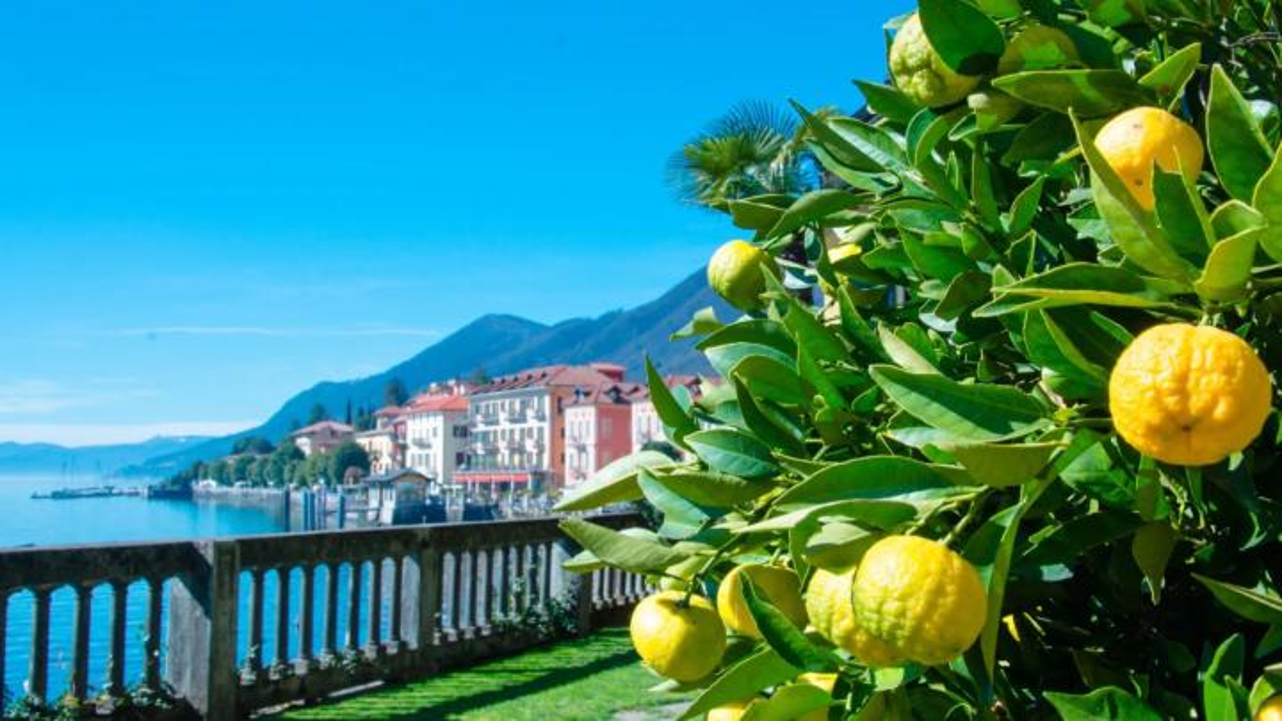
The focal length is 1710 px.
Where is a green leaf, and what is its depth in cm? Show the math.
Position in the image: (1081, 291)
Edge pixels: (974, 312), (1181, 283)
Span in the image = sqrt((1181 - 974)^2 + (312 - 283)^2) = 209 px
Actual span: about 11.0 cm
Depth = focal length * actual span / span in the image = 1710 * 11.0 / 209 = 90.0 cm
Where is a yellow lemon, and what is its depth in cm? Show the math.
Position in the image: (1188, 394)
Edge pixels: (1110, 388), (1272, 399)
Span in the image = sqrt((1272 - 1110)^2 + (399 - 388)^2) = 162 px
Actual span: about 8.0 cm
Depth = focal length * actual span / span in the image = 1710 * 8.0 / 162 = 84.4 cm
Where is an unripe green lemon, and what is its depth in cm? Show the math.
Position in the image: (924, 70)
Edge pixels: (896, 34), (955, 102)
Span in the image = sqrt((955 - 896)^2 + (102 - 34)^2) = 90 px
Actual span: about 5.7 cm
Depth = focal length * actual span / span in the image = 1710 * 5.7 / 90 = 108.3 cm
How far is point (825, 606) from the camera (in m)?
0.953
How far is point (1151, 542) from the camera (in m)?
0.979
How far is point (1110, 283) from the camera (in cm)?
90.9
